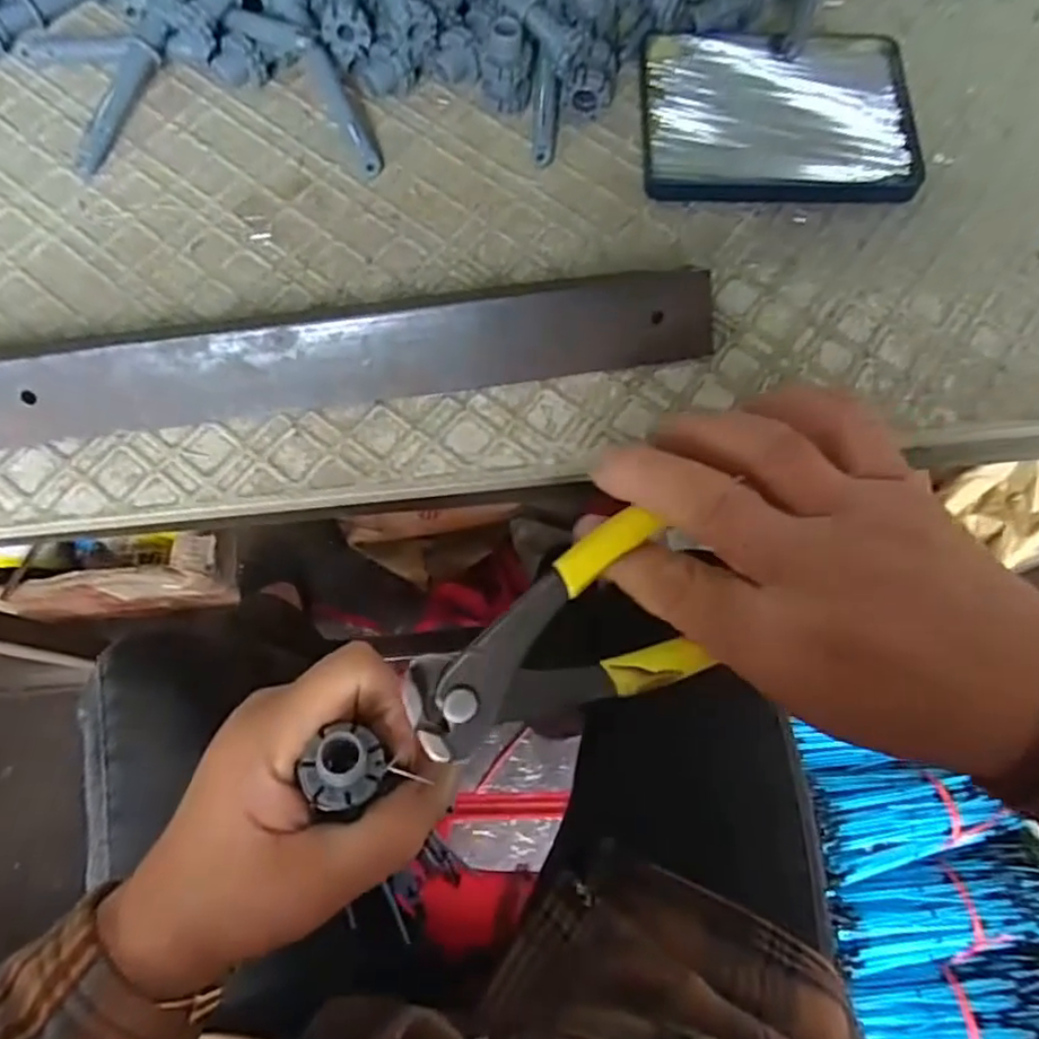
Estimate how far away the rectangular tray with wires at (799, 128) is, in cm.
34.6
